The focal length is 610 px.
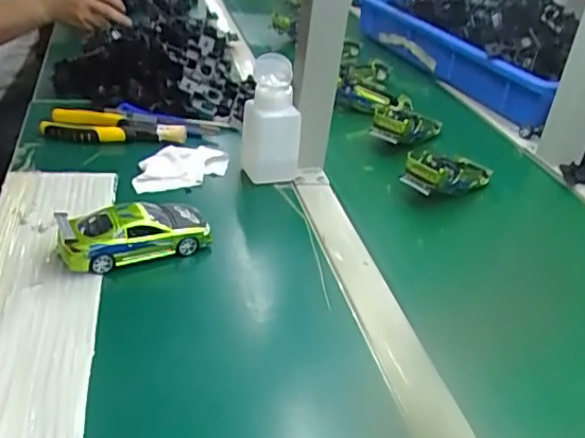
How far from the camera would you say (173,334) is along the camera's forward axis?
19.17 inches

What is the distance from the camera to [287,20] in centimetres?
107.3

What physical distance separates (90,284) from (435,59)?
748 mm

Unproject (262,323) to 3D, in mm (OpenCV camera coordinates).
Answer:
(-24, 83, 482)

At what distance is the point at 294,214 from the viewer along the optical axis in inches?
24.41

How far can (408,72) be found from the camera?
3.350 feet

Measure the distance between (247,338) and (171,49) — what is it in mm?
474

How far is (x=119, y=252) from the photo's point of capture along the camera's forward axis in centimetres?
51.2

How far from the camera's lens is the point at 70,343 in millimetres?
445

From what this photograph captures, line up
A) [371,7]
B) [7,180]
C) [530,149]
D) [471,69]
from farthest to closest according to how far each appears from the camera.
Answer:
[371,7] → [471,69] → [530,149] → [7,180]

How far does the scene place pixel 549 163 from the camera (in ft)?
2.536

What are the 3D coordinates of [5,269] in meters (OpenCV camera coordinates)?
(-0.237, 0.042, 0.498)

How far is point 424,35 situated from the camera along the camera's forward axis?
1.078m

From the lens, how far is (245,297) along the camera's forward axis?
0.505 meters

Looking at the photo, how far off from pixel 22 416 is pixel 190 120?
480 millimetres

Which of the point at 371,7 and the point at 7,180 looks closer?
the point at 7,180

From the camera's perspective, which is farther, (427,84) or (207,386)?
(427,84)

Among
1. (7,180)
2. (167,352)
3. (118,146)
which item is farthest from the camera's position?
(118,146)

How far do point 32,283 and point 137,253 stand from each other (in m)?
0.087

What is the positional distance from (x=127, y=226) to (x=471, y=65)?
66.0 cm

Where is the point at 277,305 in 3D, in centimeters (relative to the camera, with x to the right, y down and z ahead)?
(-1.2, 7.1, 50.2)

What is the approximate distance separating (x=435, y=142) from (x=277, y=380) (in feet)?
1.632

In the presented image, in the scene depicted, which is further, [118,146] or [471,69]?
[471,69]
